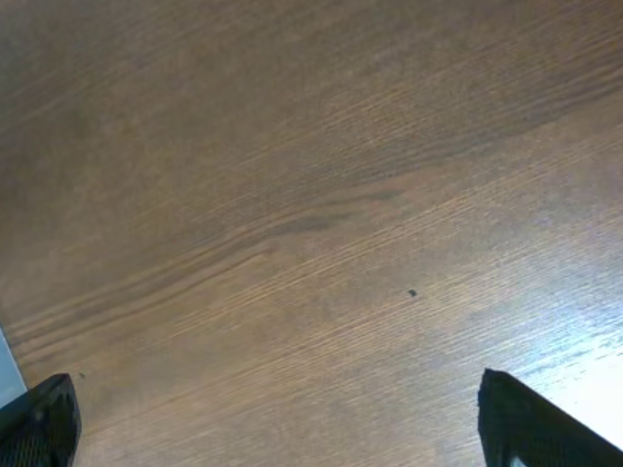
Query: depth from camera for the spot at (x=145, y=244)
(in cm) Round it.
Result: 37 centimeters
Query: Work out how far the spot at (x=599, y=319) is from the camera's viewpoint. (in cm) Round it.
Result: 36 centimeters
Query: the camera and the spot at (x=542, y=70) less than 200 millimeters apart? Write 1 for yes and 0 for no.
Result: 0
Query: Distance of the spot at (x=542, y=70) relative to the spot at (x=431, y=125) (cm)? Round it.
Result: 9 centimeters
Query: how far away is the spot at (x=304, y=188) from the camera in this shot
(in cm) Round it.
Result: 37 centimeters
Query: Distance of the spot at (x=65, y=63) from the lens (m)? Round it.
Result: 0.38 meters
